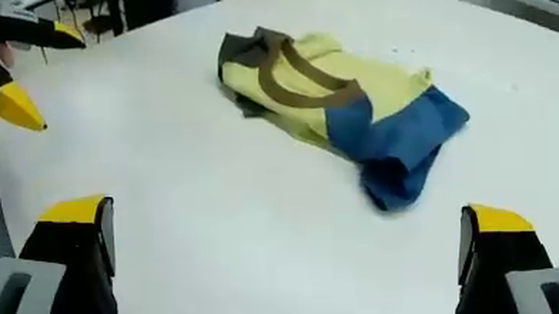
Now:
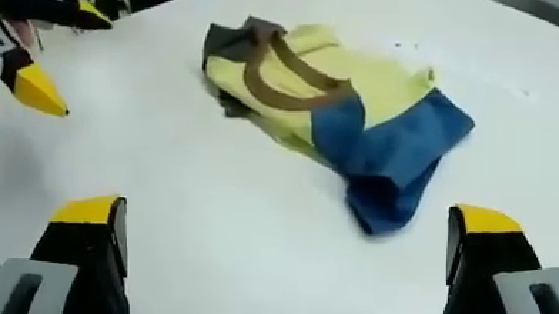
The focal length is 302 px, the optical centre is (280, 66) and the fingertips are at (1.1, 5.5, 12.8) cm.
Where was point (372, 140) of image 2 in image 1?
[380, 131]
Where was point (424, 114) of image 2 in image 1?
[423, 108]
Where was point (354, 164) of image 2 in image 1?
[365, 153]
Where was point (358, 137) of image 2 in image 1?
[367, 129]
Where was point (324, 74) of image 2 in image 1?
[332, 76]
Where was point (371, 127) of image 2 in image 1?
[378, 120]
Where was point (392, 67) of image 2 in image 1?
[393, 69]
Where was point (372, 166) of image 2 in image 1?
[381, 153]
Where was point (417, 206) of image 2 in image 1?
[423, 186]
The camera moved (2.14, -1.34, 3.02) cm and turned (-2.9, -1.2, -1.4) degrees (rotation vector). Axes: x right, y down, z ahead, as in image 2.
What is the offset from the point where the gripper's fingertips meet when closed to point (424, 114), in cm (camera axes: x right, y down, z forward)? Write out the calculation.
In image 1: (423, 108)
Lens distortion: significant, but it mostly cancels in the depth
Corrected for the turn = (423, 108) rotated by (2.9, 1.2, 1.4) degrees = (429, 96)
Parallax in y = 96 - 114 = -18 px
Pixels from centre = 96 - 66 = 30 px
Depth = (focal length · move down - pixels from centre · move ahead) / parallax = (302 · (-1.34) - 30 · 3.02) / (-18) = (-404.68 - 90.6) / (-18) = -495.28 / (-18) = 27.5 cm
Right of the camera ≈ 14.3 cm
Down from the camera ≈ 4.9 cm
From the fingertips = (right, down, depth) - fingertips = (14.3, 4.9, 27.5) - (1.1, 5.5, 12.8) = (13.2, -0.6, 14.7) cm
Between the fingers? no
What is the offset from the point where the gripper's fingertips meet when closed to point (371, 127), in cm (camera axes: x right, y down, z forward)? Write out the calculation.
In image 1: (378, 120)
Lens distortion: small
Corrected for the turn = (378, 120) rotated by (2.9, 1.2, 1.4) degrees = (383, 107)
Parallax in y = 107 - 127 = -20 px
Pixels from centre = 107 - 66 = 41 px
Depth = (focal length · move down - pixels from centre · move ahead) / parallax = (302 · (-1.34) - 41 · 3.02) / (-20) = (-404.68 - 123.82) / (-20) = -528.5 / (-20) = 26.4 cm
Right of the camera ≈ 8.3 cm
Down from the camera ≈ 5.6 cm
From the fingertips = (right, down, depth) - fingertips = (8.3, 5.6, 26.4) - (1.1, 5.5, 12.8) = (7.2, 0.1, 13.6) cm
Between the fingers? no
